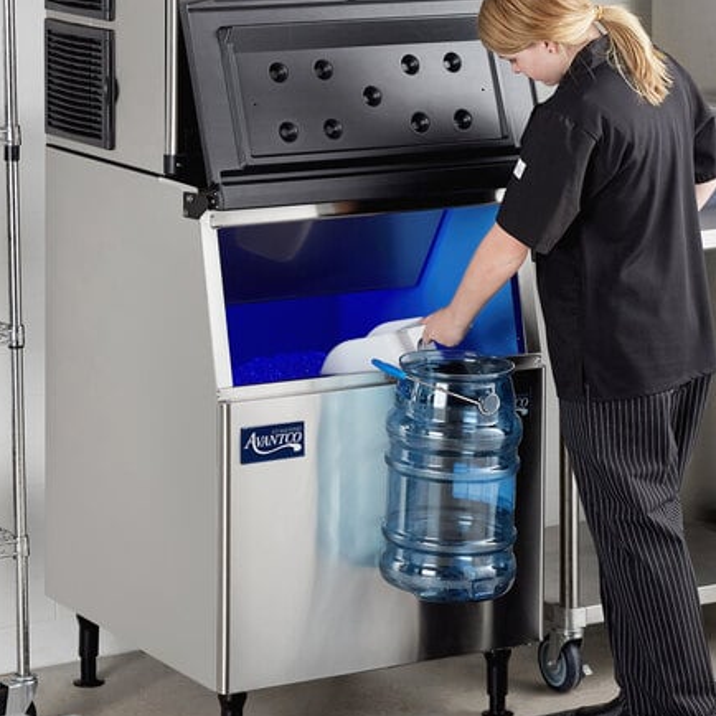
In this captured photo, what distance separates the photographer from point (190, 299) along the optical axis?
5.91 metres

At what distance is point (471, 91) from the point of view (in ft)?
20.5

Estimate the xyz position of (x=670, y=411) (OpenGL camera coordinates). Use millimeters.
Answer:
(607, -104, -5950)

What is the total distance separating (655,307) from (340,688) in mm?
1574

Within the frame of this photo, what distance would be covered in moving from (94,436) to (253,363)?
0.55m

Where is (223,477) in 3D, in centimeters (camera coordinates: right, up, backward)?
(-26, -23, -589)

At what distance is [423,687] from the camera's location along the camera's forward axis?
696 cm

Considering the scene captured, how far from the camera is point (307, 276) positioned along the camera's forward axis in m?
6.40

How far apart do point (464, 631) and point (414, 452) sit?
18.9 inches

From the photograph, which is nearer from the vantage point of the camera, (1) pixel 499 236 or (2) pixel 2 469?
(1) pixel 499 236

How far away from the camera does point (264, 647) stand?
608 centimetres

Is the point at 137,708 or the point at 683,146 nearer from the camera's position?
the point at 683,146

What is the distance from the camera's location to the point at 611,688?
694cm

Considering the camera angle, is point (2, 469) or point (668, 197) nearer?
point (668, 197)

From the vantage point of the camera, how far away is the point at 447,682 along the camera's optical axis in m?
7.00

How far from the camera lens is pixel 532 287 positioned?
637 centimetres

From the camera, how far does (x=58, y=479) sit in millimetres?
6813

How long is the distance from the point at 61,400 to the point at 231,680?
943 mm

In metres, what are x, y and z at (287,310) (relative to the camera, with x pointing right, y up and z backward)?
(-0.15, 0.10, -6.39)

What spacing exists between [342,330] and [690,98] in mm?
1003

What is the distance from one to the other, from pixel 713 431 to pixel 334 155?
87.0 inches
